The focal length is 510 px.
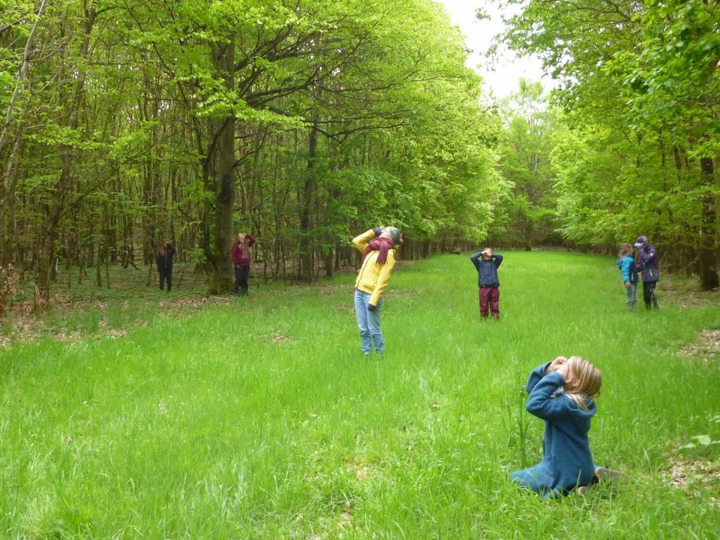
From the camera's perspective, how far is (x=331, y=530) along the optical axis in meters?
3.29

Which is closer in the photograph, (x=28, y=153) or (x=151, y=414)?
(x=151, y=414)

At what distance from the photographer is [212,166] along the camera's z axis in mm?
16848

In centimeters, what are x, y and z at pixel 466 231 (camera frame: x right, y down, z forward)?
(716, -263, 3567)

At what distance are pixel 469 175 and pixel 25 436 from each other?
30557 millimetres

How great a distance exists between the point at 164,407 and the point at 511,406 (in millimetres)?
3690

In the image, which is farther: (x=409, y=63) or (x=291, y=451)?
(x=409, y=63)

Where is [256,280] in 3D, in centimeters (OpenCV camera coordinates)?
(-396, 41, 1934)

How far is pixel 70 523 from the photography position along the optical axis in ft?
10.2

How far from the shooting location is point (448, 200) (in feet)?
105

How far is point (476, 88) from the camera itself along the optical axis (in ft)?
76.7

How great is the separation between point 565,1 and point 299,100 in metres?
7.75

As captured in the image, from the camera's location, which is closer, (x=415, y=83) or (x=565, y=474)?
(x=565, y=474)

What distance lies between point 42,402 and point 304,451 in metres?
3.29

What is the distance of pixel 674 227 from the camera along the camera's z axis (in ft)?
47.7

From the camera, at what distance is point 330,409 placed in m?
5.38

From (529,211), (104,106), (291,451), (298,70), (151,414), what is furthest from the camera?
(529,211)

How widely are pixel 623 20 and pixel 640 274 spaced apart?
236 inches

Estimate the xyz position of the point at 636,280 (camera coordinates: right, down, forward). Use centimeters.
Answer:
(639, 23, 1259)

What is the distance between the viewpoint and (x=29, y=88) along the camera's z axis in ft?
34.7

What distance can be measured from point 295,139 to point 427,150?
616 cm

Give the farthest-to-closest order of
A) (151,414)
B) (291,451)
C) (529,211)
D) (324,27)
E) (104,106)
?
1. (529,211)
2. (104,106)
3. (324,27)
4. (151,414)
5. (291,451)

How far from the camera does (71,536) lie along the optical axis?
2.96 m
